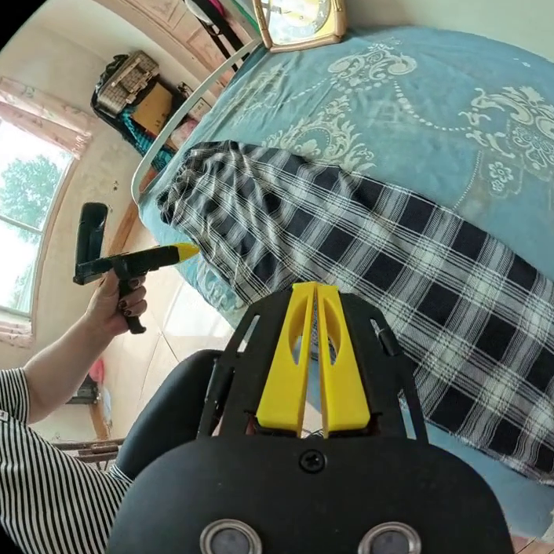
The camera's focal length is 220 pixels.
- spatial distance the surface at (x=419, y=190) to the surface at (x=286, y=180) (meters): 0.234
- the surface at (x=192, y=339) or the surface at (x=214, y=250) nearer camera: surface at (x=214, y=250)
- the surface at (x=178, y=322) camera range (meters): 1.535
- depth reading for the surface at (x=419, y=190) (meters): 0.263
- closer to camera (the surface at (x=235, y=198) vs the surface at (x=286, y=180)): surface at (x=286, y=180)
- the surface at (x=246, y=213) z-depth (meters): 0.426
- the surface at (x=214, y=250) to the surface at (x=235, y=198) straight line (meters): 0.122
